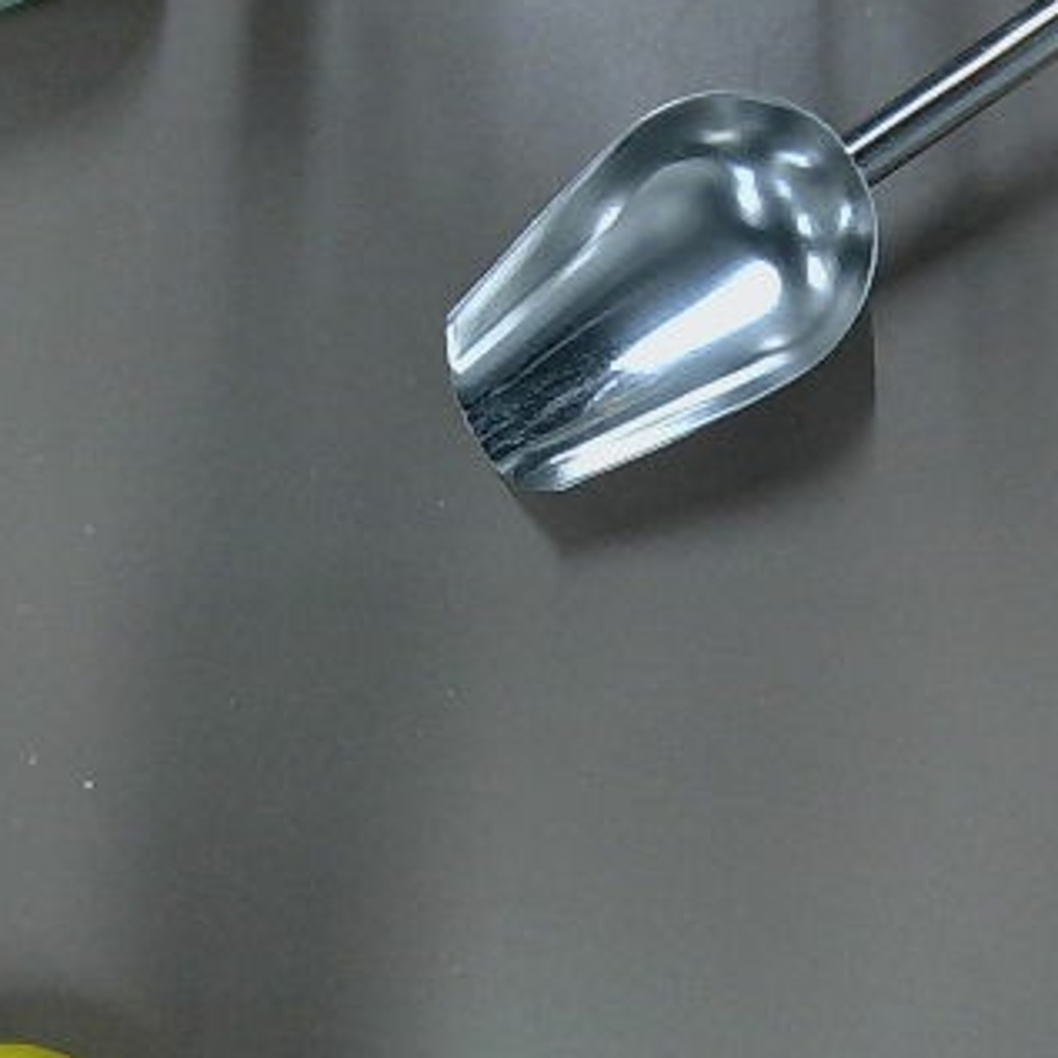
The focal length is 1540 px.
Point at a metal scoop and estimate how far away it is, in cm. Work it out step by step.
Position in the image: (699, 265)
Opposite edges: (685, 98), (863, 296)
Size in the image = sqrt((863 - 685)**2 + (296 - 98)**2) = 266 px
Actual size ~ 8.6 cm
Distance from the camera = focal length * actual size / size in the image = 1540 * 8.6 / 266 = 49.8 cm
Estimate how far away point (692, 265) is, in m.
0.49
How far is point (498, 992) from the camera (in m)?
0.48
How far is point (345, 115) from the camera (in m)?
0.53
